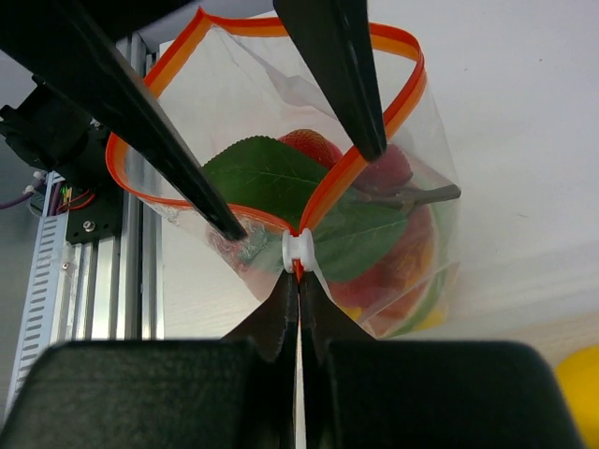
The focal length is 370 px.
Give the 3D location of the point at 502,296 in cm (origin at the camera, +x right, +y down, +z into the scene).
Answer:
(18.8, 6.5, 34.4)

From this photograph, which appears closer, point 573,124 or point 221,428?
point 221,428

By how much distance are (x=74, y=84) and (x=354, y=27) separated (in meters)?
0.067

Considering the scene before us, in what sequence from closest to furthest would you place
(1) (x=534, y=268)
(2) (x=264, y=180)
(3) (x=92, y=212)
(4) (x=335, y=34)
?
(4) (x=335, y=34)
(2) (x=264, y=180)
(1) (x=534, y=268)
(3) (x=92, y=212)

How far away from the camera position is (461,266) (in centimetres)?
36.3

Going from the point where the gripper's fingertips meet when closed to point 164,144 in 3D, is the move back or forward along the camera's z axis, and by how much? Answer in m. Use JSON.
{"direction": "back", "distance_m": 0.058}

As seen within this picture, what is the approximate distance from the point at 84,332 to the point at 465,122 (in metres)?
0.494

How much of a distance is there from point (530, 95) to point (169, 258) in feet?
1.555

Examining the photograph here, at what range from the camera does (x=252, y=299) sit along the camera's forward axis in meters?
0.383

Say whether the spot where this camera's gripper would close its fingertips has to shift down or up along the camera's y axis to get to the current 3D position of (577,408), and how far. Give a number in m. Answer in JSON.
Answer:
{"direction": "down", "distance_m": 0.103}

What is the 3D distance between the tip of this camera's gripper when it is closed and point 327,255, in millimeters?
19

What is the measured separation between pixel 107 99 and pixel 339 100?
0.064 m

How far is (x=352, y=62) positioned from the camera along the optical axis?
9.7 centimetres

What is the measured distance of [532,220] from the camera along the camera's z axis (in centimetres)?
37.3

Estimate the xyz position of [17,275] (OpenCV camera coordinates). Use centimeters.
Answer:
(-35.5, 5.8, 45.0)

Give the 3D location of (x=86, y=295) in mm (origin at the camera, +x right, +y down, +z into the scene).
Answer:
(-248, 76, 416)

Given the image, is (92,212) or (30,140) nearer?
(30,140)

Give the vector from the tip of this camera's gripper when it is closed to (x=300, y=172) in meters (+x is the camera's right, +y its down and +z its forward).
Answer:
(0.001, -0.046, 0.024)

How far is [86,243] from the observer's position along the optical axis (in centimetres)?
45.0

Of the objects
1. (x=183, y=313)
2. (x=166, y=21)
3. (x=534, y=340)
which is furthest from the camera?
(x=166, y=21)

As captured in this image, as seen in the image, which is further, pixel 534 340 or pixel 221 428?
pixel 534 340

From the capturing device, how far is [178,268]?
0.415 meters

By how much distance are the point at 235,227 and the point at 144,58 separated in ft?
2.083

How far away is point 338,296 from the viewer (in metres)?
0.176

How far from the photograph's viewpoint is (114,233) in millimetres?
443

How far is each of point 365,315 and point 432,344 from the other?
0.562 feet

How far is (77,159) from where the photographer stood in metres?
0.430
